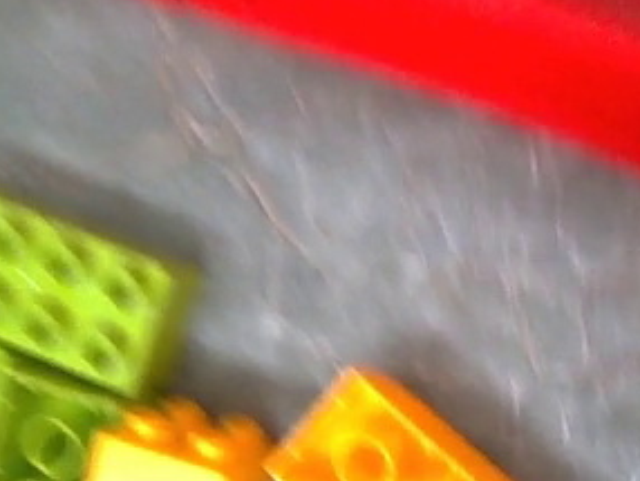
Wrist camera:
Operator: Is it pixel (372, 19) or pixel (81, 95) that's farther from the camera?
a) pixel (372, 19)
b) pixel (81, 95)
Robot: b) pixel (81, 95)
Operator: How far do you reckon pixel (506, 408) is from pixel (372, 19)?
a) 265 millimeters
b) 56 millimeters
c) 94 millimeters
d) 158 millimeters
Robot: c) 94 millimeters
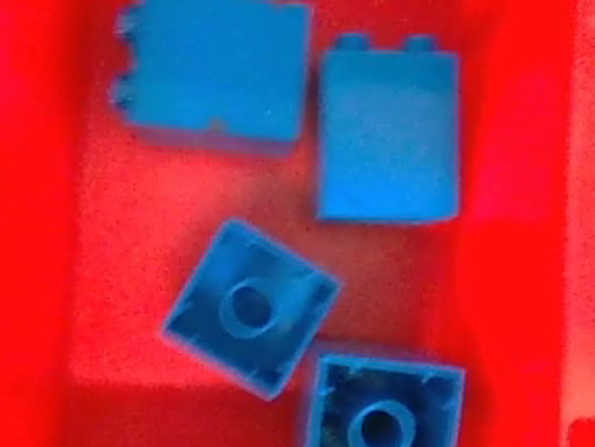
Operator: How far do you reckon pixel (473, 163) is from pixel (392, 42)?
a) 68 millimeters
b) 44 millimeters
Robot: b) 44 millimeters
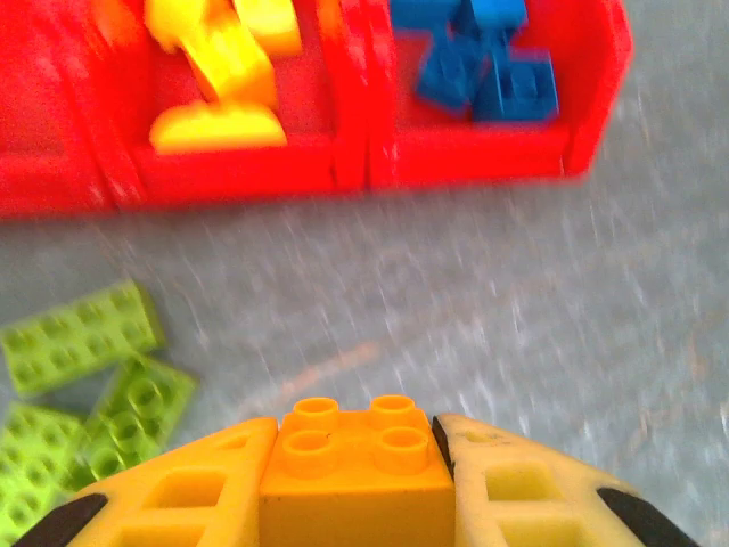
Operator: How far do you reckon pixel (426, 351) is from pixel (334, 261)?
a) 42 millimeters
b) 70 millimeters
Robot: b) 70 millimeters
